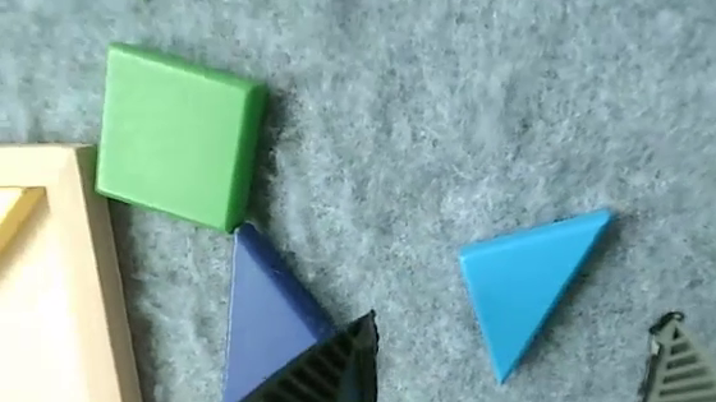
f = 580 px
[request] distance from camera to the green square?
[reply] roughly 0.128 metres
[request] How wide should I open the fingers to get around the green square?
[reply] roughly 0.035 metres
[request] how far away is the light blue triangle from the camera in this shot
[reply] roughly 0.128 metres
